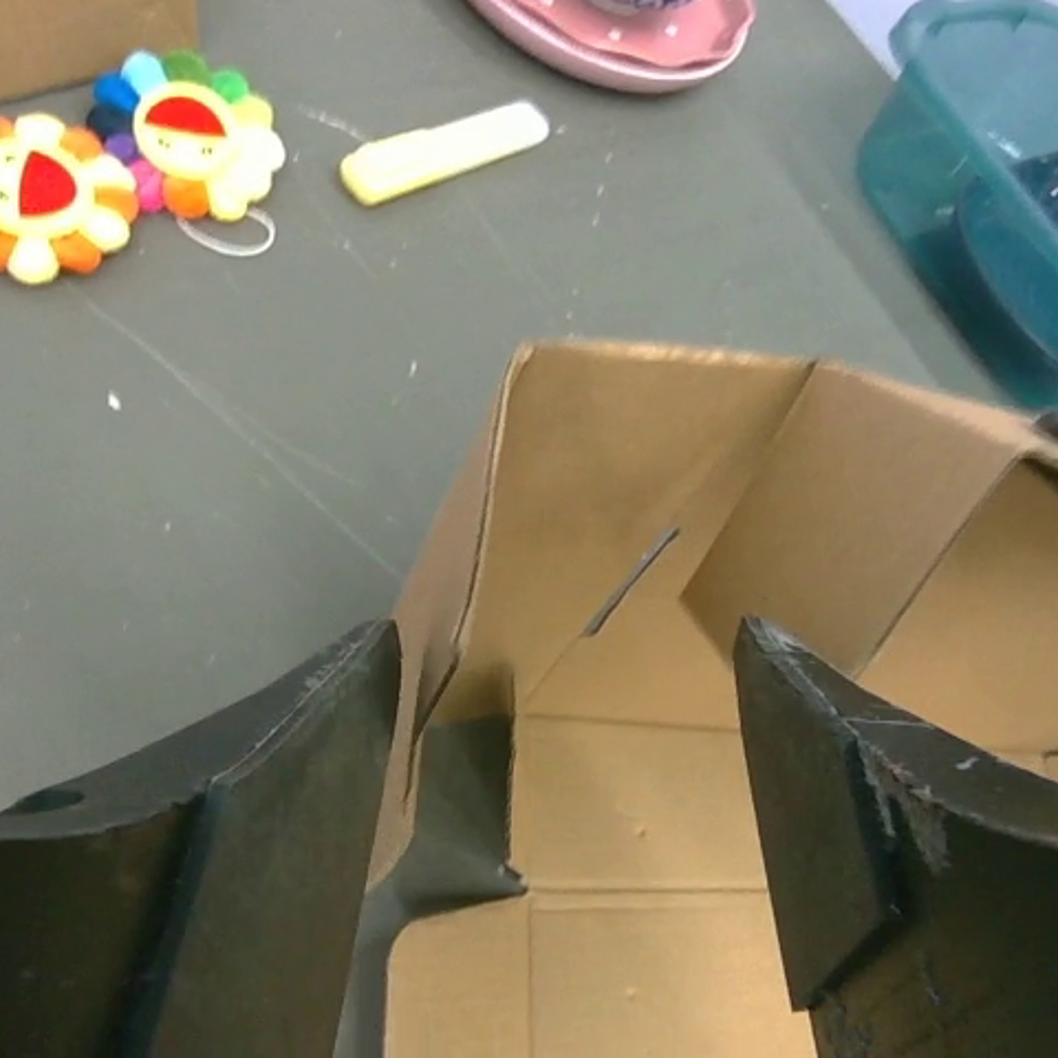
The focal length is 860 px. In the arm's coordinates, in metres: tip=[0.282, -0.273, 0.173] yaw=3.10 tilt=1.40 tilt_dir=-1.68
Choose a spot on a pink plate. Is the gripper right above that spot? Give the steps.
Pink plate: at (549, 45)
Where the gripper would land: (386, 813)
Gap right in the image ≈ 0.036 m
Gap up in the image ≈ 0.384 m
Image right, in the arm's axes = (cos(yaw), sin(yaw)) = (cos(3.10), sin(3.10)) = (-0.999, 0.042)
Image up, in the arm's axes = (-sin(yaw), cos(yaw)) = (-0.042, -0.999)
Move = gap right × image right + gap up × image up = 0.036 × (-0.999, 0.042) + 0.384 × (-0.042, -0.999) = (-0.052, -0.382) m
Goal = tip + move = (0.282, -0.273) + (-0.052, -0.382) = (0.230, -0.655) m
Distance to move = √((-0.052)² + (-0.382)²) = 0.386 m
Lined up (within 0.02 m)? 0.386 ≥ 0.02, so no
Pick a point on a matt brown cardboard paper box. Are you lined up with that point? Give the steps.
Matt brown cardboard paper box: at (895, 523)
Where the gripper would land: (386, 813)
Gap right in the image ≈ 0.052 m
Gap up in the image ≈ 0.019 m
Image right, in the arm's axes = (cos(yaw), sin(yaw)) = (cos(3.10), sin(3.10)) = (-0.999, 0.042)
Image up, in the arm's axes = (-sin(yaw), cos(yaw)) = (-0.042, -0.999)
Move = gap right × image right + gap up × image up = 0.052 × (-0.999, 0.042) + 0.019 × (-0.042, -0.999) = (-0.053, -0.017) m
Goal = tip + move = (0.282, -0.273) + (-0.053, -0.017) = (0.229, -0.290) m
Distance to move = √((-0.053)² + (-0.017)²) = 0.056 m
Lined up (within 0.02 m)? 0.056 ≥ 0.02, so no
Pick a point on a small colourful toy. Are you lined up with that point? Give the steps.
Small colourful toy: at (29, 197)
Where the gripper would land: (386, 813)
Gap right in the image ≈ -0.155 m
Gap up in the image ≈ 0.194 m
Image right, in the arm's axes = (cos(yaw), sin(yaw)) = (cos(3.10), sin(3.10)) = (-0.999, 0.042)
Image up, in the arm's axes = (-sin(yaw), cos(yaw)) = (-0.042, -0.999)
Move = gap right × image right + gap up × image up = -0.155 × (-0.999, 0.042) + 0.194 × (-0.042, -0.999) = (0.147, -0.200) m
Goal = tip + move = (0.282, -0.273) + (0.147, -0.200) = (0.429, -0.473) m
Distance to move = √(0.147² + (-0.200)²) = 0.248 m
Lined up (within 0.02 m)? 0.248 ≥ 0.02, so no
